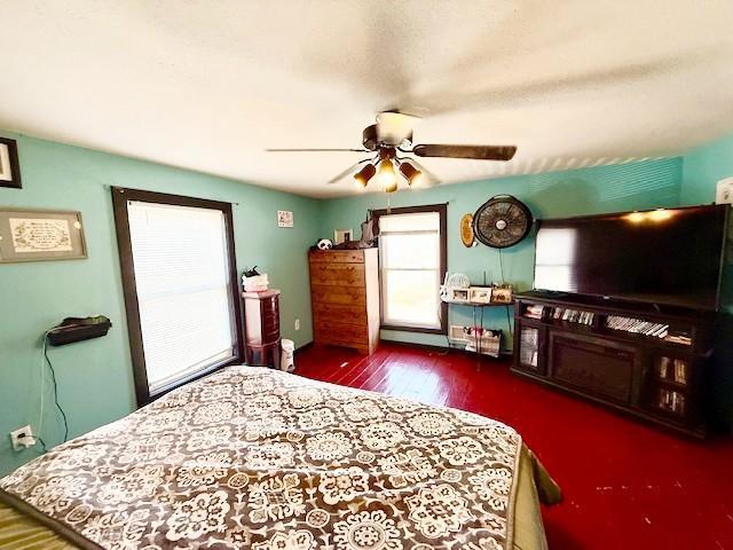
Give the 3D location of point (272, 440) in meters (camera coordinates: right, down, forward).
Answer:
(-0.43, 0.75, 1.28)

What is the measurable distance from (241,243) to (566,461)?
11.1 feet

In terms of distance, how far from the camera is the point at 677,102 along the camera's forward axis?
154 centimetres

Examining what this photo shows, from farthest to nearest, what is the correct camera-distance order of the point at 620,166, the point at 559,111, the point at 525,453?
the point at 620,166
the point at 559,111
the point at 525,453

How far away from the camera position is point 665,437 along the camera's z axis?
2.06m

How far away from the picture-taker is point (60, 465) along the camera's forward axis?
1147mm

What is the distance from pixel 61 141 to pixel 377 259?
307 centimetres

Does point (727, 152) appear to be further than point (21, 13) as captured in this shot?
Yes

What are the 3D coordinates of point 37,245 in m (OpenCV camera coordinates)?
(-2.06, -0.18, 1.77)

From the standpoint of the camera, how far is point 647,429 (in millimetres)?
2150

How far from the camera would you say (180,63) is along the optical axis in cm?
113

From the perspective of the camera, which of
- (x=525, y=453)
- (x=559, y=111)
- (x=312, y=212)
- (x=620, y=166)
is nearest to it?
(x=525, y=453)

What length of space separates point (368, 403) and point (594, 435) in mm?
1840

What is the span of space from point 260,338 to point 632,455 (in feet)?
10.5

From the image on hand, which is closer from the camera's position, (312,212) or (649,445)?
(649,445)

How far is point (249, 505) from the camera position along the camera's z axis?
95cm

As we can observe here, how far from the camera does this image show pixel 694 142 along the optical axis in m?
2.17

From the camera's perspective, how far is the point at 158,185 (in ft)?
7.83

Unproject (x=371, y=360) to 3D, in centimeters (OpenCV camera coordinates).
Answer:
(7, 110, 362)

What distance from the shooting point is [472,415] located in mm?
1434

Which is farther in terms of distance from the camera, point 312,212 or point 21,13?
point 312,212

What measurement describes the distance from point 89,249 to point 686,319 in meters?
4.24

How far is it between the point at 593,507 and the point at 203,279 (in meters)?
3.37
